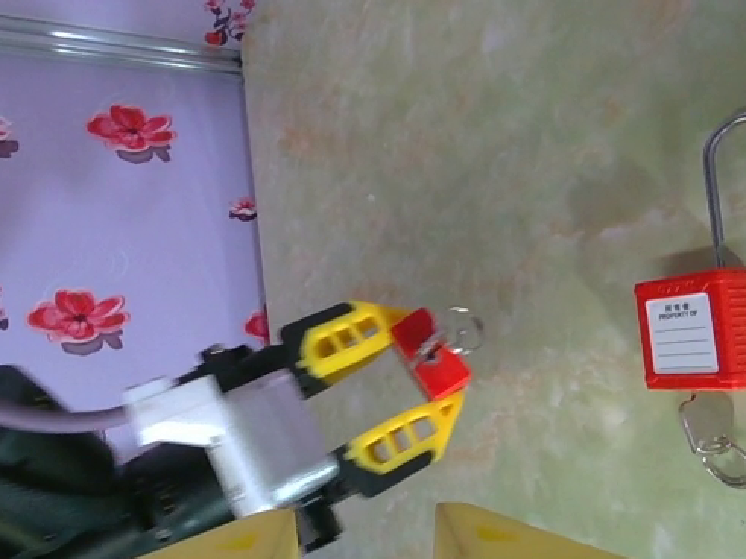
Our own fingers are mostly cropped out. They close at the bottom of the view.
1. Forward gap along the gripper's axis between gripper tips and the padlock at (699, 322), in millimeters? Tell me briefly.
Around 131 mm forward.
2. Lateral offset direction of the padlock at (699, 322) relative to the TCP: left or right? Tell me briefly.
Right, that's it.
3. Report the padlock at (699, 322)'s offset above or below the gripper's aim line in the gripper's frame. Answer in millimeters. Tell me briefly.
Move the gripper 29 mm down.
